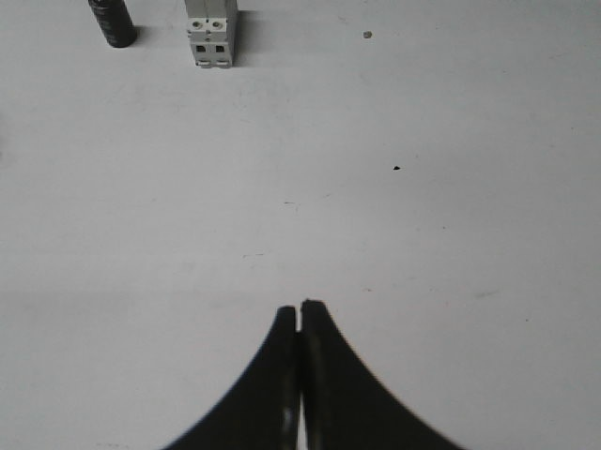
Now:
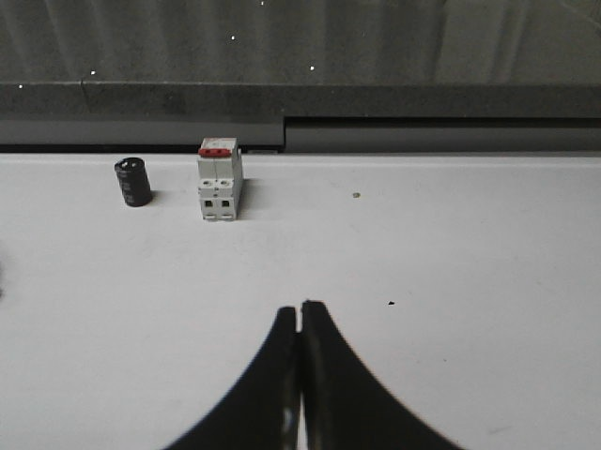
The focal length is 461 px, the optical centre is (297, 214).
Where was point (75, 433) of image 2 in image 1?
[96, 294]
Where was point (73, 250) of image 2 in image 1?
[60, 102]
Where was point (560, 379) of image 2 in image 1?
[551, 247]
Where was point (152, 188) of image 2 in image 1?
[135, 24]
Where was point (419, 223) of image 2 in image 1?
[434, 72]
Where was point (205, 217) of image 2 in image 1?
[198, 64]
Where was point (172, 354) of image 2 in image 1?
[178, 220]
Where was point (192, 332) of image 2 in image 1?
[195, 197]
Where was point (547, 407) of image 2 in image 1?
[534, 274]
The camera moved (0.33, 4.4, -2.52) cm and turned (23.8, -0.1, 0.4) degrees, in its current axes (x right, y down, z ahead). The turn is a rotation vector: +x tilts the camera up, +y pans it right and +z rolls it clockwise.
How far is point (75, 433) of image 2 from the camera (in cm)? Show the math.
Same point in image 1: (96, 294)
Lens distortion: small
Corrected for the turn = (96, 294) rotated by (-23.8, 0.1, -0.4) degrees = (61, 522)
Disparity in y = 522 - 433 = 89 px
Pixels from centre = 522 - 214 = 308 px
Depth = (focal length · move down - pixels from centre · move ahead) / disparity = (461 · 4.4 - 308 · (-2.52)) / 89 = (2028.4 - (-776.16)) / 89 = 2804.56 / 89 = 31.5 cm
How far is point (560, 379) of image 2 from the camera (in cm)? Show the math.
Same point in image 1: (551, 247)
Lens distortion: small
Corrected for the turn = (551, 247) rotated by (-23.8, 0.1, -0.4) degrees = (586, 456)
Disparity in y = 456 - 379 = 77 px
Pixels from centre = 456 - 214 = 242 px
Depth = (focal length · move down - pixels from centre · move ahead) / disparity = (461 · 4.4 - 242 · (-2.52)) / 77 = (2028.4 - (-609.84)) / 77 = 2638.24 / 77 = 34.3 cm
